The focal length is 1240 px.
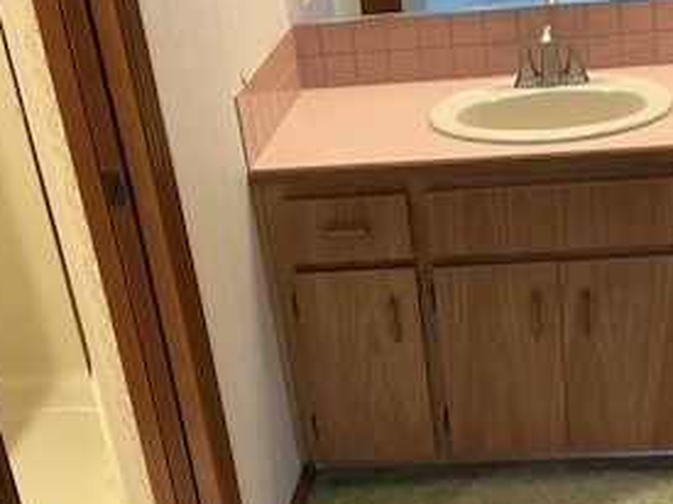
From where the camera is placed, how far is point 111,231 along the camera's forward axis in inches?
84.3

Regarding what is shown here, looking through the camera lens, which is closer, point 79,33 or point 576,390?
point 79,33

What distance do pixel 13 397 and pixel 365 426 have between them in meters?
0.97

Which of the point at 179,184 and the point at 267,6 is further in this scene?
the point at 267,6

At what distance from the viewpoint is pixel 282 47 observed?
2879 mm

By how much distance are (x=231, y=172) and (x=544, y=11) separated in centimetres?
88

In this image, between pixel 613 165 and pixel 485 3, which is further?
pixel 485 3

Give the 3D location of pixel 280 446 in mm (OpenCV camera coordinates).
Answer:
(-122, 425, 2709)

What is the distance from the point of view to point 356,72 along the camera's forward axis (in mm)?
3017

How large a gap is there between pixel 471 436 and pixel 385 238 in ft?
1.69

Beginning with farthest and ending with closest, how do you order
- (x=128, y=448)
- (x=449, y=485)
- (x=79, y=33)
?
1. (x=449, y=485)
2. (x=128, y=448)
3. (x=79, y=33)

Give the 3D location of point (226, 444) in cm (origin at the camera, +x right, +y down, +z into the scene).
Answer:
(-21, 36, 233)

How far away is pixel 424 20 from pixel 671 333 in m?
0.94

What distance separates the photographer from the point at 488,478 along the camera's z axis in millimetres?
2818

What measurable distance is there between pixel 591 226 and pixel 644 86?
0.39m

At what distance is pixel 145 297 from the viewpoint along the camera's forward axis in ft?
7.15

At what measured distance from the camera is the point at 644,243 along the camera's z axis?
99.5 inches

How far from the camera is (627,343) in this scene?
2620mm

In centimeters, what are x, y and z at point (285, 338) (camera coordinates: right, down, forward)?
(-11, 19, 275)

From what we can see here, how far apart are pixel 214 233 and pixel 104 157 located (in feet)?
1.10

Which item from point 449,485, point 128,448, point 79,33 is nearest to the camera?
point 79,33

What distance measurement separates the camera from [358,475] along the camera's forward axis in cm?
290

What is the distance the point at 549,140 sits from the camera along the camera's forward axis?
8.16 ft
